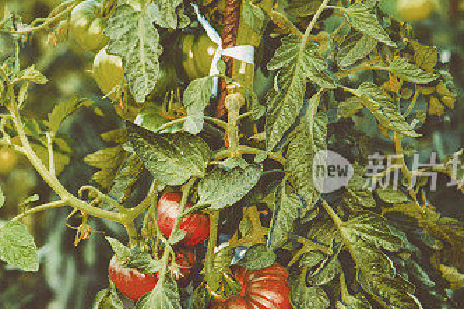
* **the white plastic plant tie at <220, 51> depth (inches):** 42.1
